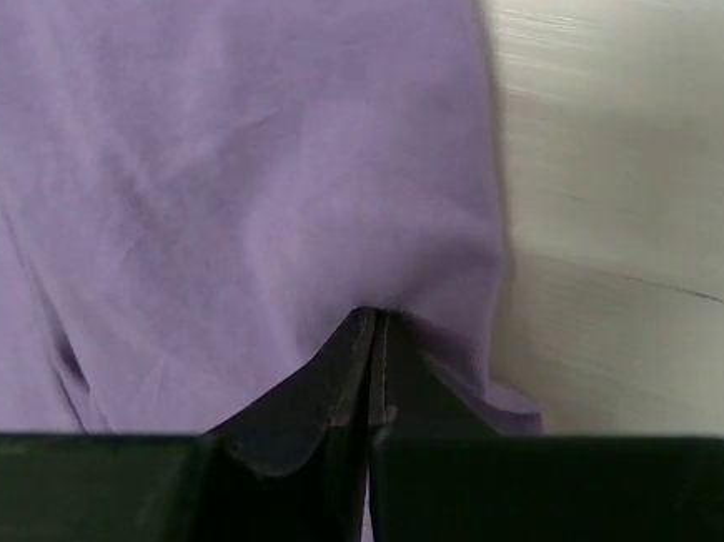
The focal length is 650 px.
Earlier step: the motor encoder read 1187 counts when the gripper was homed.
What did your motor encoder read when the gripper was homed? 1187 counts
distance from camera to pixel [445, 288]? In centimetres, please. Answer in JSON. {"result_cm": 14.3}
So how far is pixel [328, 492] from the cloth at pixel [205, 120]? In centimetres, please. Answer in JSON. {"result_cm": 10.1}
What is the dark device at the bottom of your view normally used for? It is a gripper, used for grasping and holding things.
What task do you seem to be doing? Gripping or handling fabric
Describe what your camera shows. Dark gripper fingers reach into a wrinkled purple cloth lying on a pale surface with a thin dark line across it.
